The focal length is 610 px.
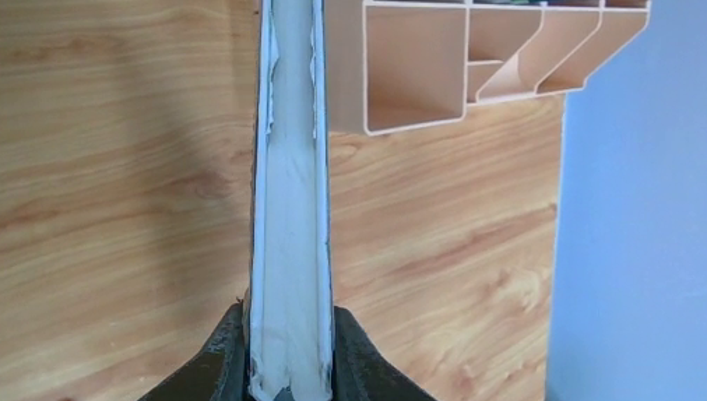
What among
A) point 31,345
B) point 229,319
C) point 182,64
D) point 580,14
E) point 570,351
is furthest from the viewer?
point 570,351

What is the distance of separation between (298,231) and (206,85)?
23.8 centimetres

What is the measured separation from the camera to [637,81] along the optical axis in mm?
656

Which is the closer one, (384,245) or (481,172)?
(384,245)

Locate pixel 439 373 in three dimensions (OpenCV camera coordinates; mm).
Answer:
(78, 159, 553)

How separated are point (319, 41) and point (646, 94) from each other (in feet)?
1.93

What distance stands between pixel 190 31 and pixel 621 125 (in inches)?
20.01

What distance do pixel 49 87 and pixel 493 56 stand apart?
287 millimetres

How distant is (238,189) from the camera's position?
364 millimetres

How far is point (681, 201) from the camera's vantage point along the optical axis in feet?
2.13

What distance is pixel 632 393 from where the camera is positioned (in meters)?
0.72

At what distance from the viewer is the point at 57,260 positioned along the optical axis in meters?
0.29

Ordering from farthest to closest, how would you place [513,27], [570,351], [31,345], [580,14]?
[570,351] > [580,14] > [513,27] > [31,345]

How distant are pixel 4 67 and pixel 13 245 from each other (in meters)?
0.08

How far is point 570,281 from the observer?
748 millimetres

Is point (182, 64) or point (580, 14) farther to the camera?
point (580, 14)

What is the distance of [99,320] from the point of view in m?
0.31

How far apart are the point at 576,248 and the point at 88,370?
588 mm

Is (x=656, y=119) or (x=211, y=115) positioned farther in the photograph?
(x=656, y=119)

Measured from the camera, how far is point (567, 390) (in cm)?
78.4

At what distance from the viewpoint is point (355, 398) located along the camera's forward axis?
0.09m

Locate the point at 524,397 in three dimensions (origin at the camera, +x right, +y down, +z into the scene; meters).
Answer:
(0.191, 0.222, 0.681)

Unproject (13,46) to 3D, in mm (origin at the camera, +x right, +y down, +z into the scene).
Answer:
(-154, -70, 265)
